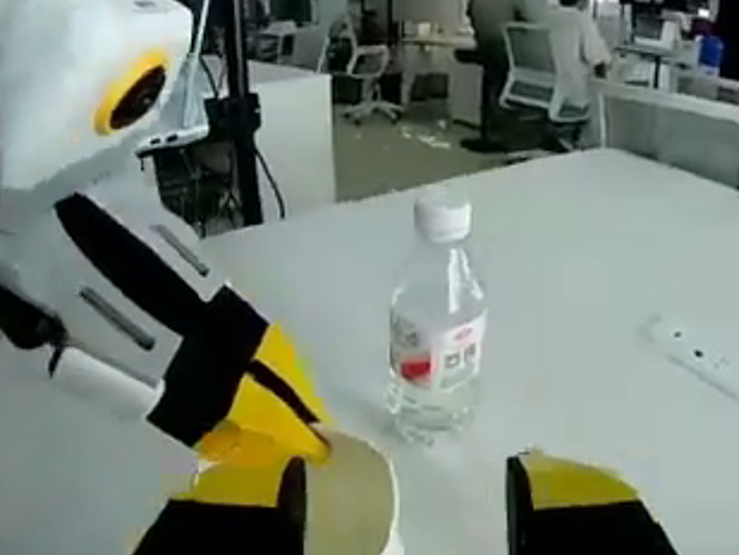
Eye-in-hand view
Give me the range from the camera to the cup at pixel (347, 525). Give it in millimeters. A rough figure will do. 155
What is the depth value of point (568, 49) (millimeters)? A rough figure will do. 2792
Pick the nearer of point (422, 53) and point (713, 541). point (713, 541)
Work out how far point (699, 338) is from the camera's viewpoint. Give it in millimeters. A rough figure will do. 439
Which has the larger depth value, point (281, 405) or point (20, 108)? point (281, 405)
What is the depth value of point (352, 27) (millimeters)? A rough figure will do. 4842
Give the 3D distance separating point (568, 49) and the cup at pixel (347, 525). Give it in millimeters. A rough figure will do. 3293
